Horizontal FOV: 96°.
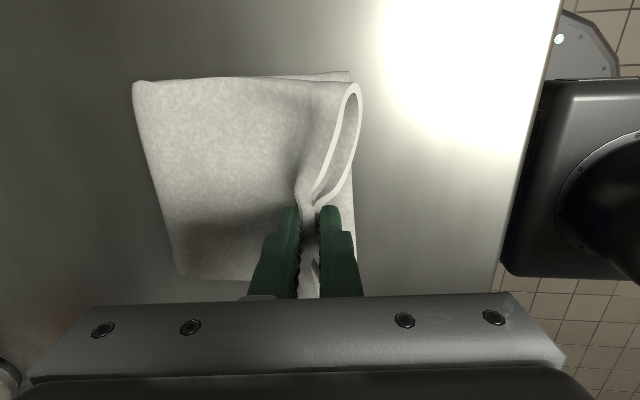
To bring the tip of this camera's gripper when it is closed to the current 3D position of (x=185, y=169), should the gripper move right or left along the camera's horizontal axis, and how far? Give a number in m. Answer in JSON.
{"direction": "left", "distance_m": 0.082}

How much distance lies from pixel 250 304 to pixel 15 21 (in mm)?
244

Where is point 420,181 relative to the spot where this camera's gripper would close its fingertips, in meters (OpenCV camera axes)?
(0.073, -0.025, 0.029)

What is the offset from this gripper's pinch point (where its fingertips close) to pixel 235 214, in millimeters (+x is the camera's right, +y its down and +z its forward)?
(-52, -2, 32)

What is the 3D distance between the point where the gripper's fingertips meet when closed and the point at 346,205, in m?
0.039

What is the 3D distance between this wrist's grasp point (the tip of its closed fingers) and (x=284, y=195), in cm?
2.4

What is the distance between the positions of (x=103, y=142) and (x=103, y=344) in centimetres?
19.2

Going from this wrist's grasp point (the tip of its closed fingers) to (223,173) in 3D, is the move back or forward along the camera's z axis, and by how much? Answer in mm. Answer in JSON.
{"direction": "forward", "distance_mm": 21}

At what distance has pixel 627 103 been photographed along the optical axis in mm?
301

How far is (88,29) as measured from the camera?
17.6 cm

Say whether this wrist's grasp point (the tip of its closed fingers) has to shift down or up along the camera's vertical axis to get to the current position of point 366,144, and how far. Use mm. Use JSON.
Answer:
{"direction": "up", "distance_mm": 48}

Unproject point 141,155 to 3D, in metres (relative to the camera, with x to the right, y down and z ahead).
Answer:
(-0.128, -0.032, 0.207)

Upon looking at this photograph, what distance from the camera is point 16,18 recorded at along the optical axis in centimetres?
17.8

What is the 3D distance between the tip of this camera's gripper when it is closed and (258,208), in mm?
44

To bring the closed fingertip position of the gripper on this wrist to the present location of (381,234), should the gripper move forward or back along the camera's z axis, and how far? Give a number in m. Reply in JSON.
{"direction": "forward", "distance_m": 0.048}

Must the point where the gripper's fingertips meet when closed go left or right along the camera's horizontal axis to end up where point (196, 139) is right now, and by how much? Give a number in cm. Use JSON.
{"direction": "left", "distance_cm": 7.0}

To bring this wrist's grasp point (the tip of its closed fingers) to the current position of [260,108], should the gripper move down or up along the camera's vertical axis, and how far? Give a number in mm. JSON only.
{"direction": "up", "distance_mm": 63}

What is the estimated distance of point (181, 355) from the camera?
6.1cm

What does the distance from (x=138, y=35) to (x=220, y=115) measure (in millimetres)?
73

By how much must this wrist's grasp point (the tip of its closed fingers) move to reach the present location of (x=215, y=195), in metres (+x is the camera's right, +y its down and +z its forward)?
(-0.064, -0.015, 0.028)
